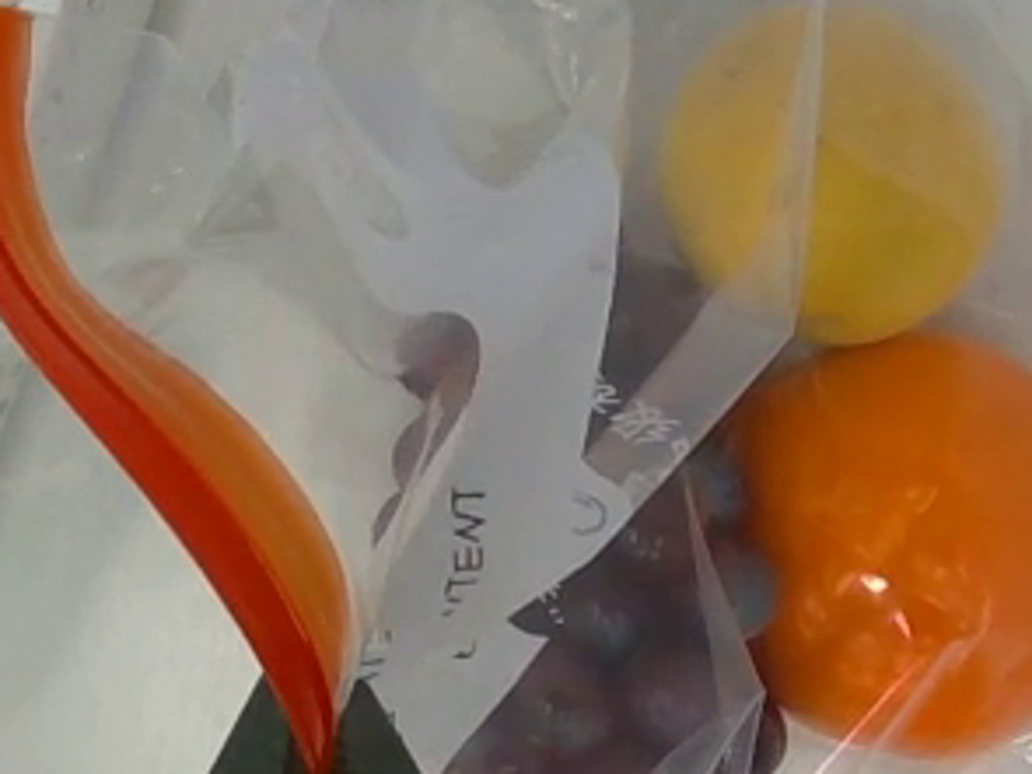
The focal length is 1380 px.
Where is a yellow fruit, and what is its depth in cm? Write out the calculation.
Position in the image: (904, 159)
Edge pixels: (712, 49), (955, 292)
Apparent size = √((955 - 712)² + (292 - 49)²) = 344 px
Actual size ≈ 7.0 cm
Distance from the camera = focal length · actual size / apparent size = 1380 · 7.0 / 344 = 28.1 cm
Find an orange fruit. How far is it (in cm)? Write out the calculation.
Position in the image: (928, 520)
Edge pixels: (906, 338), (952, 753)
Apparent size = √((952 - 906)² + (753 - 338)²) = 418 px
Actual size ≈ 8.2 cm
Distance from the camera = focal length · actual size / apparent size = 1380 · 8.2 / 418 = 27.1 cm
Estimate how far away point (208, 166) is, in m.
0.320
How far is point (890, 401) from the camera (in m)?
0.264
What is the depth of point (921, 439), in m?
0.259
